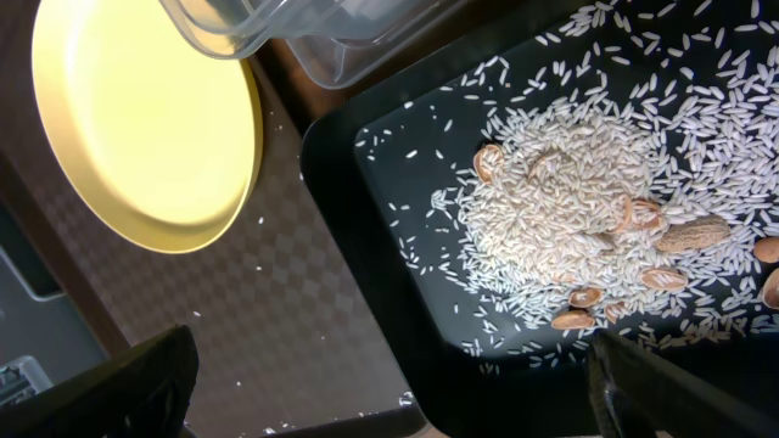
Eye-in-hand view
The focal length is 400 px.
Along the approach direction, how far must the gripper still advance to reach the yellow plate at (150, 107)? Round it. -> approx. 8 in
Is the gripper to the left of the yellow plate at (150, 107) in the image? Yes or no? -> no
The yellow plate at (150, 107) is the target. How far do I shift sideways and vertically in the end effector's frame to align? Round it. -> left: 6 in and up: 1 in
